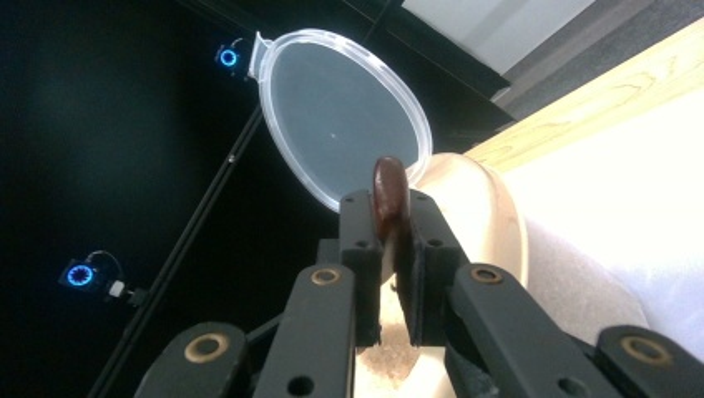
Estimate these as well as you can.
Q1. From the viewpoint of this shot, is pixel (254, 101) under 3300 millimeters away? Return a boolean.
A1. true

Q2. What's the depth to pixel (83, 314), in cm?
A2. approx. 101.6 centimeters

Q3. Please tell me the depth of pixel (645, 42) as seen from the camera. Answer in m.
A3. approx. 1.276 meters

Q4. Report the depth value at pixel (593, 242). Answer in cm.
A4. approx. 28.2 centimeters

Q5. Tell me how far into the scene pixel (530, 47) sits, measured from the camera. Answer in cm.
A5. approx. 173.7 centimeters

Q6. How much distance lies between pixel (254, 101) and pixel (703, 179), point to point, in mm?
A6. approx. 1331 millimeters

